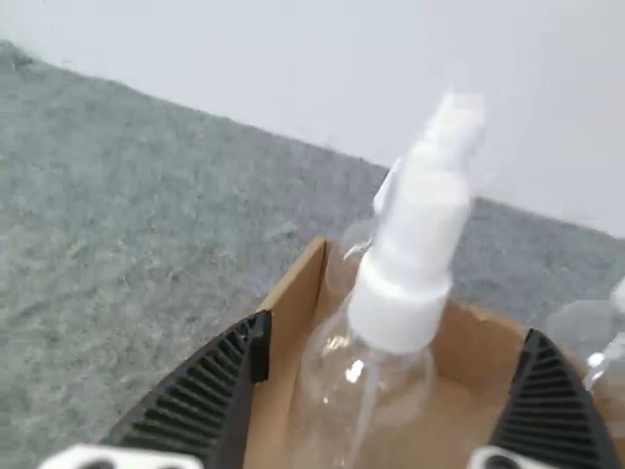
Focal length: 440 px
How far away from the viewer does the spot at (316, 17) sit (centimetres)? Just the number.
34

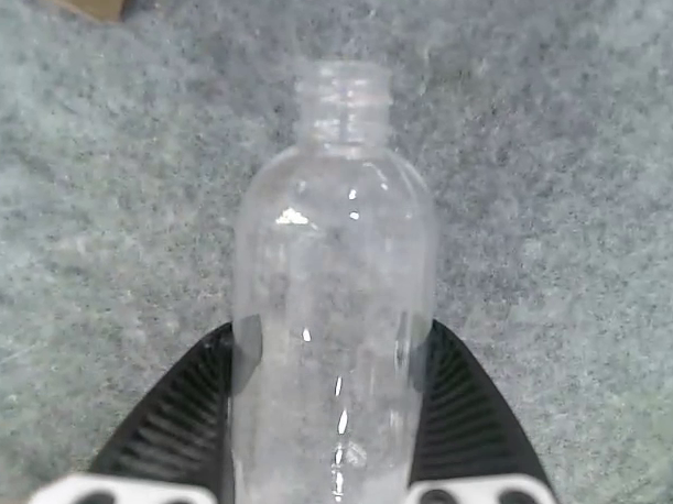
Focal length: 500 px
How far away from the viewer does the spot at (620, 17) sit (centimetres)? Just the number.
17

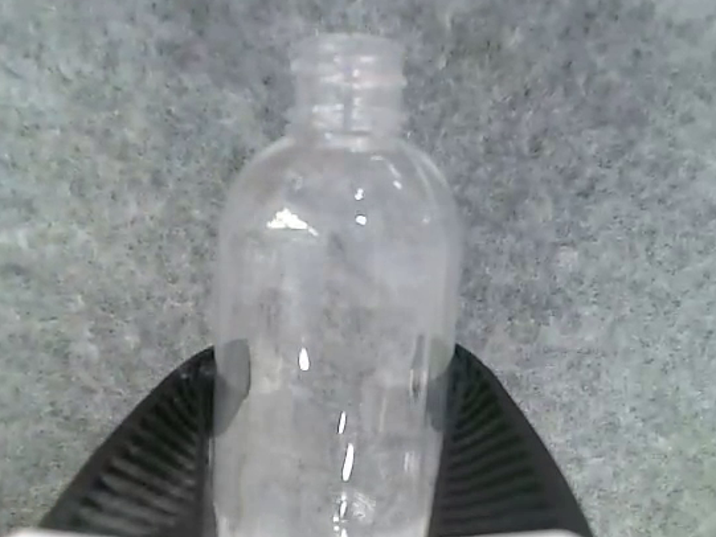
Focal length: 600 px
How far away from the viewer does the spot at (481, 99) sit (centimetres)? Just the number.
17

